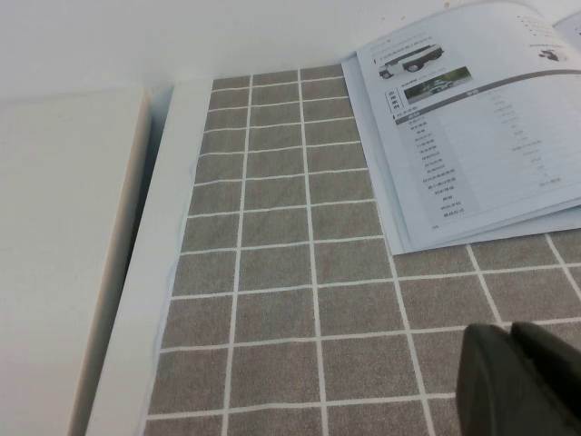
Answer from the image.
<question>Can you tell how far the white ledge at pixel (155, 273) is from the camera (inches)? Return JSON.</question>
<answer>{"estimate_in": 14.6}</answer>
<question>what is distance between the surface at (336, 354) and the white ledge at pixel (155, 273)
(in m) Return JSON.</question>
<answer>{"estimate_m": 0.141}</answer>
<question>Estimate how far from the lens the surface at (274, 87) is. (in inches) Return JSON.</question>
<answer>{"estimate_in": 21.7}</answer>
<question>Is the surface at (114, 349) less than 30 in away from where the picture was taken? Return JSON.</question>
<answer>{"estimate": true}</answer>
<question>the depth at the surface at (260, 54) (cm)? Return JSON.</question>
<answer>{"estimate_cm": 54.5}</answer>
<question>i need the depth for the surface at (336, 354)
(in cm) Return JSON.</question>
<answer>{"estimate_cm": 30.2}</answer>
